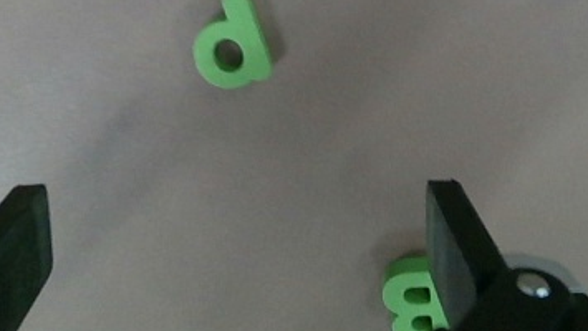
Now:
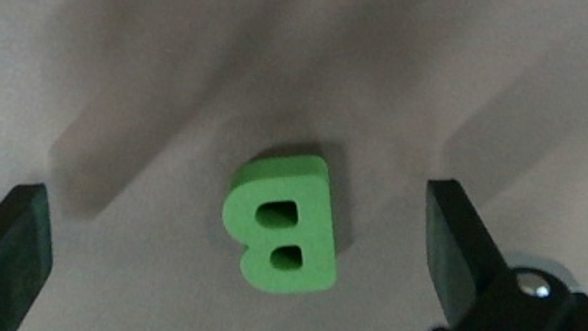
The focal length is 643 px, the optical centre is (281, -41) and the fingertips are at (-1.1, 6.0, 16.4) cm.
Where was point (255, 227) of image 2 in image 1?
[402, 303]
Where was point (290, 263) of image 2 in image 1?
[424, 327]
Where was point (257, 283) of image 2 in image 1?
out of view
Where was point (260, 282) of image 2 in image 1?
out of view
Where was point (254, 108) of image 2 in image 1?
[402, 226]
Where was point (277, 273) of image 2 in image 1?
out of view
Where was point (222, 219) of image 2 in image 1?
[382, 298]
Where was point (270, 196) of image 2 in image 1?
[413, 283]
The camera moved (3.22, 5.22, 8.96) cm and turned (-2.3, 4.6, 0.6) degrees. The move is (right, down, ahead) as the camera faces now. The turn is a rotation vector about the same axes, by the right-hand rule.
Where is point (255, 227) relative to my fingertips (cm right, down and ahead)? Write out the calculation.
In image 1: (402, 303)
Lens distortion: small
With the camera's turn undone = (402, 303) rotated by (2.3, -4.6, -0.6) degrees = (351, 266)
Disparity in x = 351 − 255 = 96 px
Pixels from centre = 351 − 281 = 70 px
Depth = (focal length × move right − pixels from centre × move ahead) ÷ disparity = (643 × 3.22 − 70 × 8.96) ÷ 96 = (2070.46 − 627.2) ÷ 96 = 1443.26 ÷ 96 = 15.0 cm
Right of the camera = (x − centre x) × depth ÷ focal length = (255 − 281) × 15.0 ÷ 643 = -0.6 cm
Down from the camera = (y − centre y) × depth ÷ focal length = (227 − (-41)) × 15.0 ÷ 643 = 6.3 cm
From the fingertips = (right, down, depth) − fingertips = (-0.6, 6.3, 15.0) − (-1.1, 6.0, 16.4) = (0.5, 0.3, -1.4) cm
Would closing now pinch that exact spot? yes
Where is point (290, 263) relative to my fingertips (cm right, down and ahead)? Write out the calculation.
In image 1: (424, 327)
Lens distortion: small
With the camera's turn undone = (424, 327) rotated by (2.3, -4.6, -0.6) degrees = (372, 287)
Disparity in x = 372 − 290 = 82 px
Pixels from centre = 372 − 281 = 91 px
Depth = (focal length × move right − pixels from centre × move ahead) ÷ disparity = (643 × 3.22 − 91 × 8.96) ÷ 82 = (2070.46 − 815.36) ÷ 82 = 1255.1 ÷ 82 = 15.3 cm
Right of the camera = (x − centre x) × depth ÷ focal length = (290 − 281) × 15.3 ÷ 643 = 0.2 cm
Down from the camera = (y − centre y) × depth ÷ focal length = (263 − (-41)) × 15.3 ÷ 643 = 7.2 cm
From the fingertips = (right, down, depth) − fingertips = (0.2, 7.2, 15.3) − (-1.1, 6.0, 16.4) = (1.3, 1.2, -1.1) cm
Would closing now pinch that exact spot? maybe
